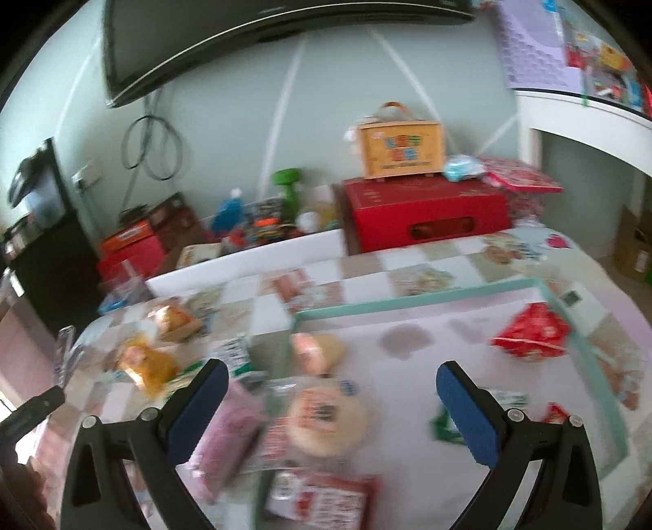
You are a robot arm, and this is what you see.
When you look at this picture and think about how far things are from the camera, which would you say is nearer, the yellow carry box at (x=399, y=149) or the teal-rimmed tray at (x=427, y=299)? The teal-rimmed tray
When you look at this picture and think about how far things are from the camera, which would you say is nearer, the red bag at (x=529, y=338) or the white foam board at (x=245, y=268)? The red bag
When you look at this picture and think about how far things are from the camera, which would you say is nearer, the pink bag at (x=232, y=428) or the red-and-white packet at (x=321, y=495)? The red-and-white packet
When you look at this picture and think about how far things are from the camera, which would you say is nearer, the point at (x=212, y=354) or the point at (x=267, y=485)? The point at (x=267, y=485)
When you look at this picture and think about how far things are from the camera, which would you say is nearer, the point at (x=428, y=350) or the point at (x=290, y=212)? The point at (x=428, y=350)
